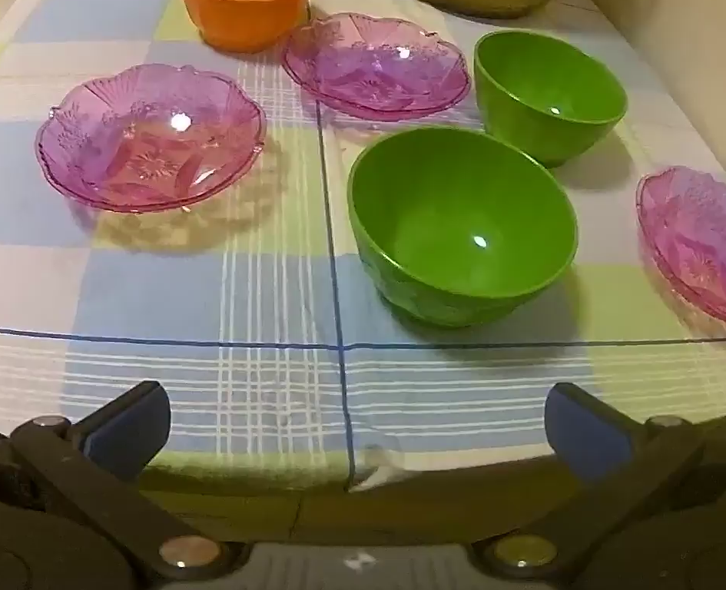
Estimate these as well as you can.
Prompt: Give me the range from the camera to the surface at (x=15, y=108). Answer in inches.
Response: around 17.6 in

Prompt: How far is the surface at (x=573, y=349) from where the picture was taken? Answer in inches.
Response: around 15.1 in

Prompt: In this picture, how far from the camera is the surface at (x=311, y=267)? Answer in inches.
Response: around 15.6 in

